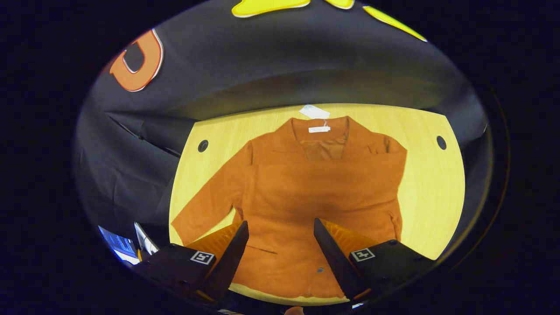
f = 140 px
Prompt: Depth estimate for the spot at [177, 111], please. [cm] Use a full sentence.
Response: The depth of the spot at [177, 111] is 34.7 cm.

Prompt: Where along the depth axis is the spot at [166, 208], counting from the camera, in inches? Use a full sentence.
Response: The spot at [166, 208] sits 28.6 in from the camera.

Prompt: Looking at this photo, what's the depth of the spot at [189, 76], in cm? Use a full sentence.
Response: Measured from the camera, the spot at [189, 76] is 21.1 cm away.

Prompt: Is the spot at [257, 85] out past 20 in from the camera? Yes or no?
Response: No

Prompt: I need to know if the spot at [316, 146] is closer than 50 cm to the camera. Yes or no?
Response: Yes

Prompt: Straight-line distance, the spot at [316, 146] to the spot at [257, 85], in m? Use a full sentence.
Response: The vector from the spot at [316, 146] to the spot at [257, 85] has a length of 0.226 m.

